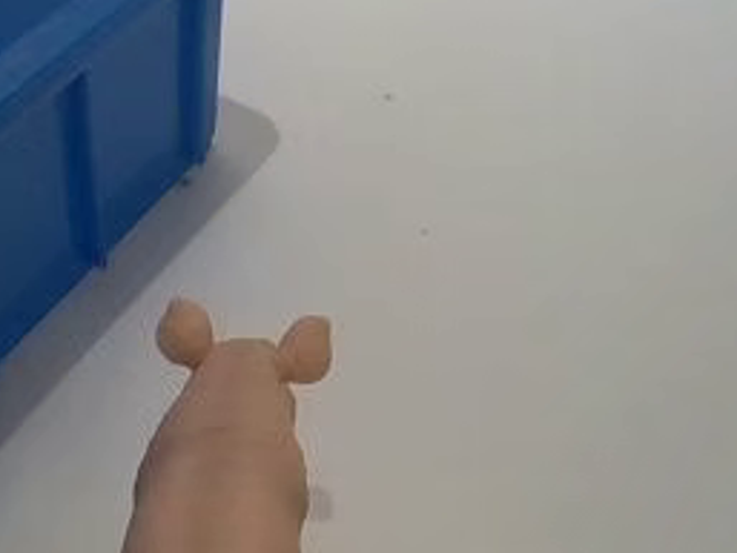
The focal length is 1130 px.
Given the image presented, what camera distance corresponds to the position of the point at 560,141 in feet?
1.070

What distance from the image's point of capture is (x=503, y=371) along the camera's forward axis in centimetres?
26.2

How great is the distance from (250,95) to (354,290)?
0.270 feet

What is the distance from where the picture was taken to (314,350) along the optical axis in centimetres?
20.7

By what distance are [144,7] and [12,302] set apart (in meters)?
0.068

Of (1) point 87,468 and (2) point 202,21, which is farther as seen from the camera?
(2) point 202,21

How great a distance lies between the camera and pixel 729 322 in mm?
282

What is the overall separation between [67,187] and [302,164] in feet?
0.270

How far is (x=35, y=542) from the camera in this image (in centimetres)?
21.2

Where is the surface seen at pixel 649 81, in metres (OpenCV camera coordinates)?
(0.079, -0.055, 0.352)

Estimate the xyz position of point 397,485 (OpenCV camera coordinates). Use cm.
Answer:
(0.6, 4.3, 23.5)

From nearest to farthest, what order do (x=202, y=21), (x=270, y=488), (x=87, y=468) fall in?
(x=270, y=488)
(x=87, y=468)
(x=202, y=21)

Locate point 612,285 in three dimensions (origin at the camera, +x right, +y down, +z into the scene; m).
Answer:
(0.057, 0.003, 0.287)

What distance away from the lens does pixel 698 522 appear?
0.238 meters

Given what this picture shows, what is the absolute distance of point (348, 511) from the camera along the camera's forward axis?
22.9 centimetres

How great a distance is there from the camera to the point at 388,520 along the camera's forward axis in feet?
0.751

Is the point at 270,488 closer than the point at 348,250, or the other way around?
the point at 270,488

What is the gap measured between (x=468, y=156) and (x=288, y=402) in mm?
143

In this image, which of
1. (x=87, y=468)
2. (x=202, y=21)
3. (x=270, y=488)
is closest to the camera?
(x=270, y=488)

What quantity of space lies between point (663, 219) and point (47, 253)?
0.515 feet

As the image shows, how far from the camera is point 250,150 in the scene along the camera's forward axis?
0.310 meters

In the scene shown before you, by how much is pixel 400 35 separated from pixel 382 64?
0.017 m
